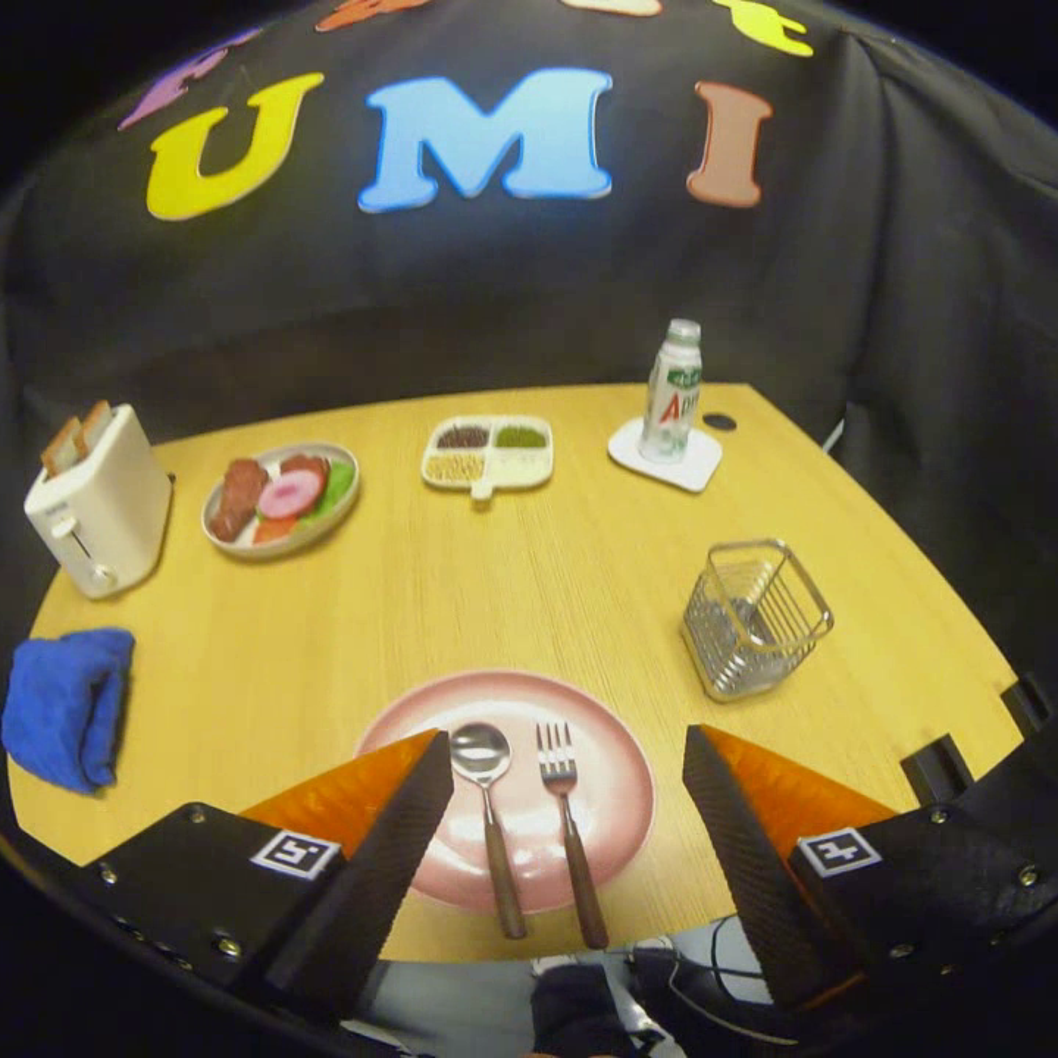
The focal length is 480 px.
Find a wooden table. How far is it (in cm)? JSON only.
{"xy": [535, 588], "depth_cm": 40.5}
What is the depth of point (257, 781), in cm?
23.9
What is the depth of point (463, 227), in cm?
48.4
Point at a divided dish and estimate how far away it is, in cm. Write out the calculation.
Pixel: (488, 453)
Edges: (426, 458), (553, 458)
Size in pixels = 553 − 426 = 127 px
Real size ≈ 14.9 cm
Depth = focal length × real size ÷ size in pixels = 480 × 14.9 ÷ 127 = 56.3 cm
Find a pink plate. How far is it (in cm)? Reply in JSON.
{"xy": [613, 757], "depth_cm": 28.0}
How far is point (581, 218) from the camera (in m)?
0.508
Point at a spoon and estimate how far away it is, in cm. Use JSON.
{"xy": [503, 879], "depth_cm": 20.6}
